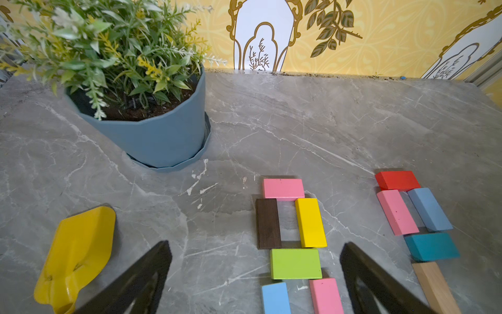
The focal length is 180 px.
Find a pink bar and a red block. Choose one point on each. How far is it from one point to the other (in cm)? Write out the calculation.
Pink bar: pixel (397, 211), depth ≈ 26.5 cm
Red block: pixel (396, 180), depth ≈ 29.0 cm
Gap in the image plane ≈ 4.5 cm
Depth gap = 29.0 − 26.5 = 2.5 cm
Straight-line distance = √(gap in the image plane² + depth gap²) = √(4.5² + 2.5²) = 5.1 cm
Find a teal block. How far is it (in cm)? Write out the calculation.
Position in the image: (431, 246)
Opposite edges: (409, 249), (454, 244)
Apparent size = √((454 − 409)² + (249 − 244)²) = 45 px
Actual size ≈ 6.3 cm
Depth = focal length × actual size ÷ apparent size = 180 × 6.3 ÷ 45 = 25.2 cm
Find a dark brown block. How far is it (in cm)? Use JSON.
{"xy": [268, 223], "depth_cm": 23.3}
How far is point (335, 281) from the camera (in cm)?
20.8
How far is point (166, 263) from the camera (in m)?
0.093
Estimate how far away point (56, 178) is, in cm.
24.6
